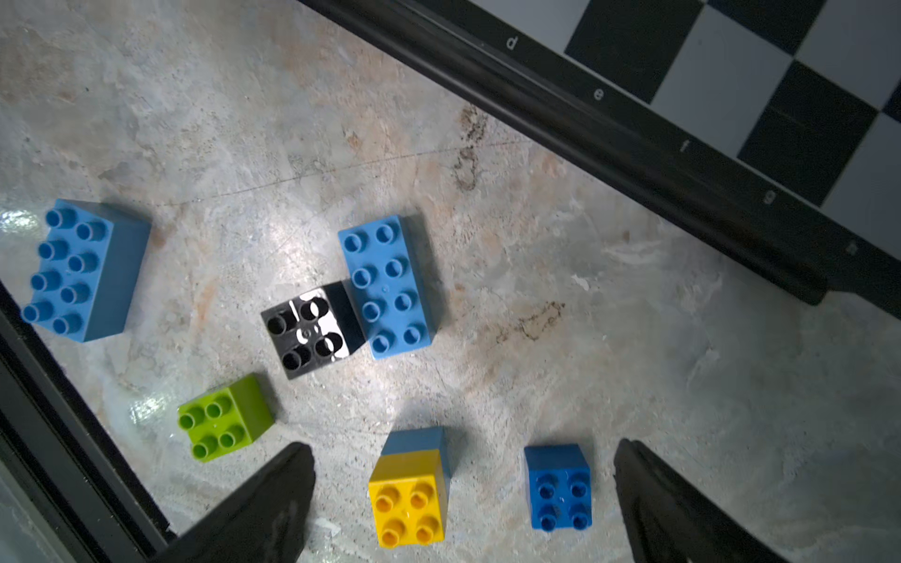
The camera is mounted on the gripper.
The dark blue brick @ 560,487 is roughly 3 centimeters across.
Along the camera's viewing axis, the dark blue brick @ 560,487 is 17 centimeters out.
